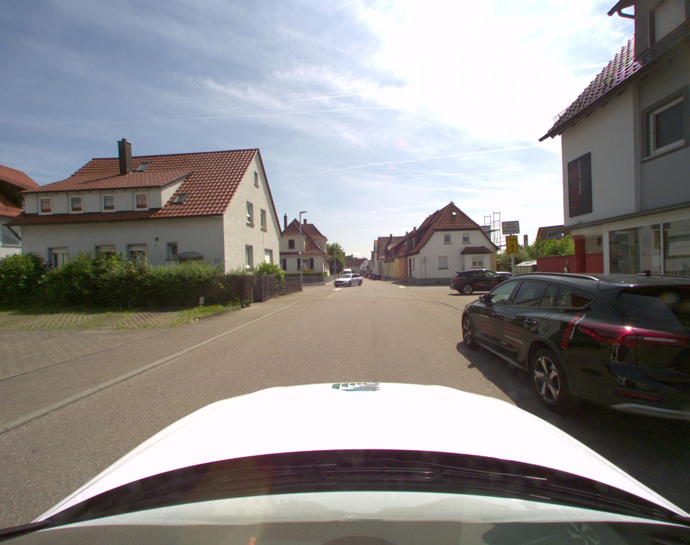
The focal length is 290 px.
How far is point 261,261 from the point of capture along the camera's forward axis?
1997cm

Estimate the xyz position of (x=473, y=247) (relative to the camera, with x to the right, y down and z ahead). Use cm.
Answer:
(1454, -277, 3288)

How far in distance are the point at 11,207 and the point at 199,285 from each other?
2319cm

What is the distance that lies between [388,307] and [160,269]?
32.7ft

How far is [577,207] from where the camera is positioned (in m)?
10.4

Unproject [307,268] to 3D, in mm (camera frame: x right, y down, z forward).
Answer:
(-5506, -627, 43031)

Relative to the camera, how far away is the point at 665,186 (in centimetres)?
755

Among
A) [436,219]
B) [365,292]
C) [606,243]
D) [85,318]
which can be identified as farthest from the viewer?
[436,219]

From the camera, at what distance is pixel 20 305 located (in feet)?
43.5

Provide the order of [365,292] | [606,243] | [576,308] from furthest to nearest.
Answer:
[365,292]
[606,243]
[576,308]

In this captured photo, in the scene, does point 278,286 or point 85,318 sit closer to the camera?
point 85,318

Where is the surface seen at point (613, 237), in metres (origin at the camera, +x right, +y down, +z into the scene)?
(8.58, -1.11, 9.17)

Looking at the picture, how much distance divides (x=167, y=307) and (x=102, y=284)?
2810 millimetres

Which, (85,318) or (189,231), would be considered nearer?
(85,318)

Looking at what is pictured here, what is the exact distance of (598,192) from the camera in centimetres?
952

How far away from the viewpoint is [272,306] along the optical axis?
1330 centimetres

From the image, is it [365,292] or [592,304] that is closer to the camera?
[592,304]

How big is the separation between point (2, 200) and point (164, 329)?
89.6ft

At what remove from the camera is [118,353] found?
18.9ft

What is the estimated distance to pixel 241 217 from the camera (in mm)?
17102

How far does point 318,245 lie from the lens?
4657 cm

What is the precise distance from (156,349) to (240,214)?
39.8ft

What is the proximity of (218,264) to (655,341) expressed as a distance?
13.4 m
